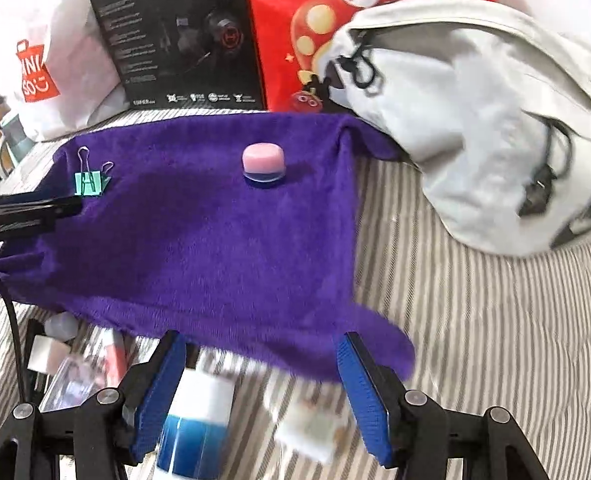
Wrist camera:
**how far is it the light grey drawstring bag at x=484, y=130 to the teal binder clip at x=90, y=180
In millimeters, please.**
I'd say 350mm.

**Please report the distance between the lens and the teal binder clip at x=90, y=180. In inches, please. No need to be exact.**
Roughly 10in.

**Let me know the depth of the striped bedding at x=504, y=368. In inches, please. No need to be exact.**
That's 6in.

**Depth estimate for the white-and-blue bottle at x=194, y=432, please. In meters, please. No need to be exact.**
Its depth is about 0.13m.

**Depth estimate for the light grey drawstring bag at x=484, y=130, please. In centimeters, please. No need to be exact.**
About 15cm.

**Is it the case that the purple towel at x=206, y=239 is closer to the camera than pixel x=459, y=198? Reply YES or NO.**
NO

